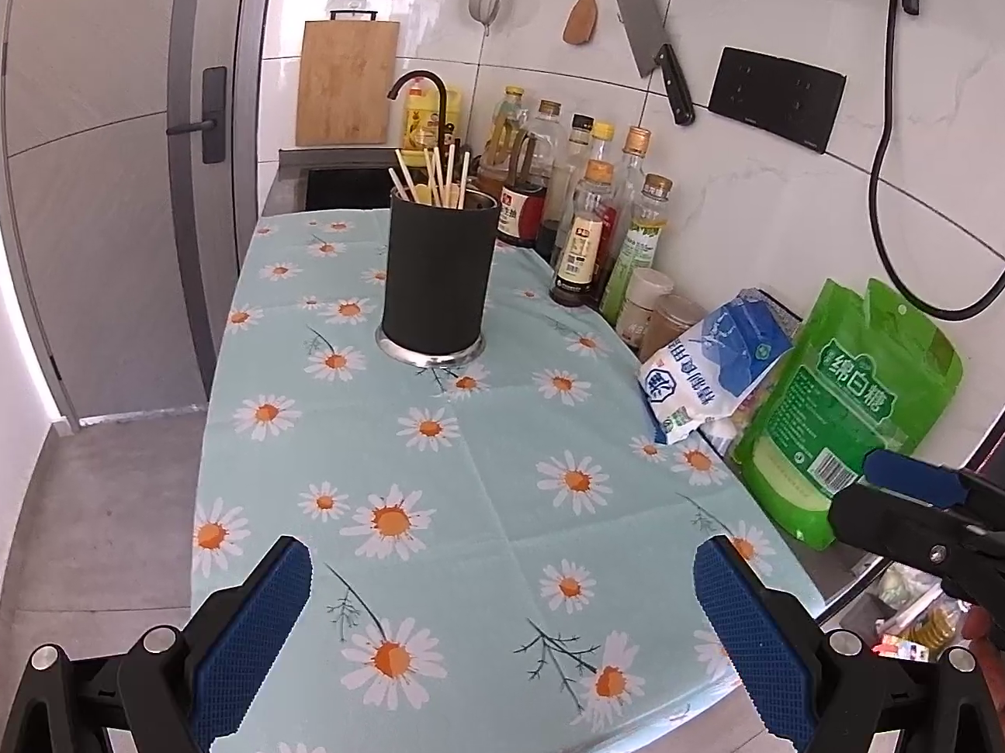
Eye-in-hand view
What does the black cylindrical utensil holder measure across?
About 3.8 inches.
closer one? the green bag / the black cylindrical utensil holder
The green bag.
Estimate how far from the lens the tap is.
About 35.8 inches.
